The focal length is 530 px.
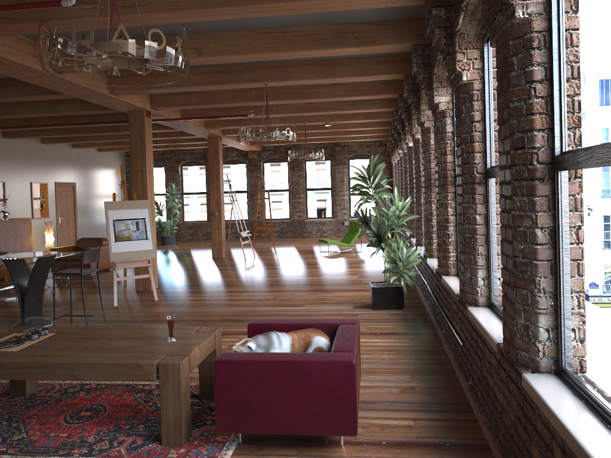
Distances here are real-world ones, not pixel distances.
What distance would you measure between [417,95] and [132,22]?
196 inches

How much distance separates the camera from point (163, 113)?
952 cm

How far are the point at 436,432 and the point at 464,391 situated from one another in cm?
77

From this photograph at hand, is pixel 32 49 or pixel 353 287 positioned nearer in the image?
pixel 32 49

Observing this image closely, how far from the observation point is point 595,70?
6.87ft

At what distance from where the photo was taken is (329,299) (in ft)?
25.9

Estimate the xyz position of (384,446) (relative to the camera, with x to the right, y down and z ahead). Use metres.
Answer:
(0.49, 1.51, 3.29)

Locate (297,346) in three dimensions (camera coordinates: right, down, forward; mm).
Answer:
(-56, 991, 3681)

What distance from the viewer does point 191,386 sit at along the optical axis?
4.40 metres

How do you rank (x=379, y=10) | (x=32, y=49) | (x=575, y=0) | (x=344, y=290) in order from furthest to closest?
1. (x=344, y=290)
2. (x=32, y=49)
3. (x=379, y=10)
4. (x=575, y=0)

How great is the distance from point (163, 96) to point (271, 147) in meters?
9.19

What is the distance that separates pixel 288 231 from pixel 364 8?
13973mm

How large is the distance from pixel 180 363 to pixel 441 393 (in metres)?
2.05

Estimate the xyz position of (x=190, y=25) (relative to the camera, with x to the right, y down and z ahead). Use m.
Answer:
(-1.21, -1.88, 5.55)

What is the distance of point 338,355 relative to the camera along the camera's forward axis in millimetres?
3220

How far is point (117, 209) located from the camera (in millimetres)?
8206

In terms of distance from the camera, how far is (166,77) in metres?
3.35

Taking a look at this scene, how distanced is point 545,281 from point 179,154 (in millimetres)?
17025

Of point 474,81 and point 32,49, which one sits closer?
point 474,81

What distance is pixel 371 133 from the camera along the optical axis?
1433 centimetres

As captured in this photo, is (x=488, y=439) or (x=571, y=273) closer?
(x=571, y=273)

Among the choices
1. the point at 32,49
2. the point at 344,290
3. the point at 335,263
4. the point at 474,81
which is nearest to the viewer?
the point at 474,81

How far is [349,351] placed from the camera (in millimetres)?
3304
